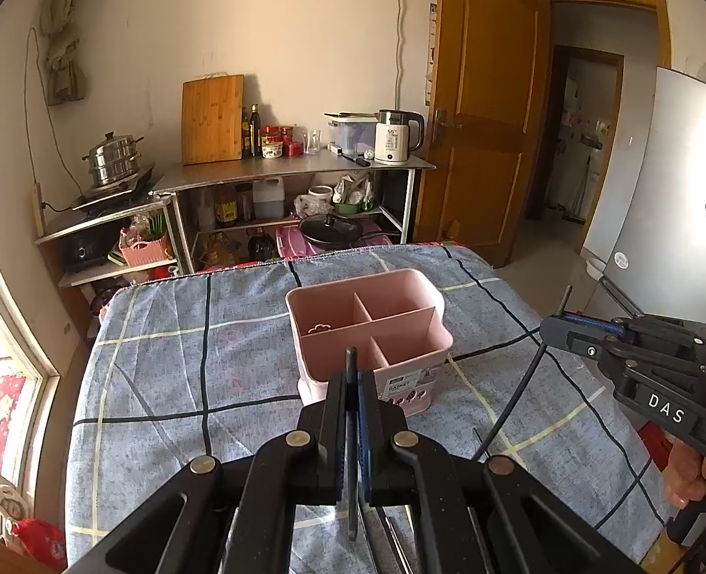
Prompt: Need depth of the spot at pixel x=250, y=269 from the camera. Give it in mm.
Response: About 561 millimeters.

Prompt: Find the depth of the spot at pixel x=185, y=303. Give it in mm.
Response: About 475 millimeters.

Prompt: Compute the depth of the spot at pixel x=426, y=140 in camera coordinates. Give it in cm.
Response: About 132.0 centimeters.

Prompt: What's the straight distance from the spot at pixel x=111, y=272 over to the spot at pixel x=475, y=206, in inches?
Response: About 73.6 inches.

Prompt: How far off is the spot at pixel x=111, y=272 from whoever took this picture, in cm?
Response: About 103.4 centimeters.

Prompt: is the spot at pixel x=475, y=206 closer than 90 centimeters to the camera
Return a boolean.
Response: False

